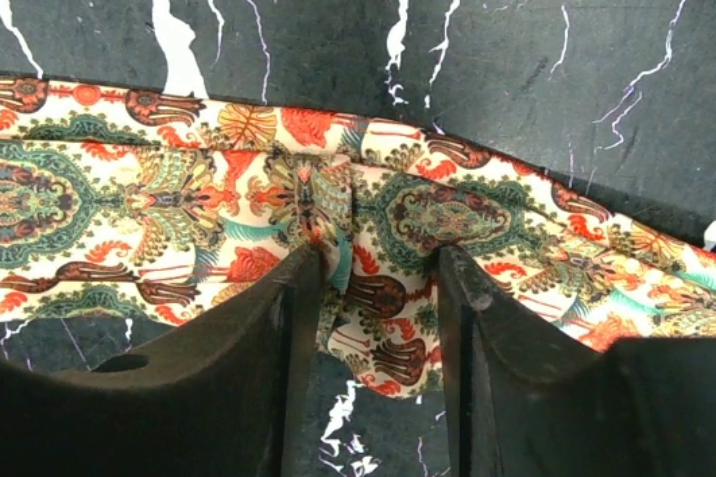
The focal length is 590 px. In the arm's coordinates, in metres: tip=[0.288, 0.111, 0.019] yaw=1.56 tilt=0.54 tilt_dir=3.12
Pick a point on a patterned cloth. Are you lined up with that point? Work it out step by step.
Patterned cloth: pixel (46, 198)
Going straight down, the gripper lands at: (376, 257)
Error right in the picture ≈ -0.079 m
Error up in the picture ≈ 0.017 m
Picture right, in the arm's axes = (cos(yaw), sin(yaw)) = (cos(1.56), sin(1.56)) = (0.011, 1.000)
Picture up, in the arm's axes = (-sin(yaw), cos(yaw)) = (-1.000, 0.011)
Move = error right * picture right + error up * picture up = -0.079 * (0.011, 1.000) + 0.017 * (-1.000, 0.011) = (-0.018, -0.079) m
New position = tip + move = (0.288, 0.111) + (-0.018, -0.079) = (0.270, 0.032) m
Length of the move = sqrt((-0.018)^2 + (-0.079)^2) = 0.081 m
Lined up (within 0.02 m)? 0.081 >= 0.02, so no
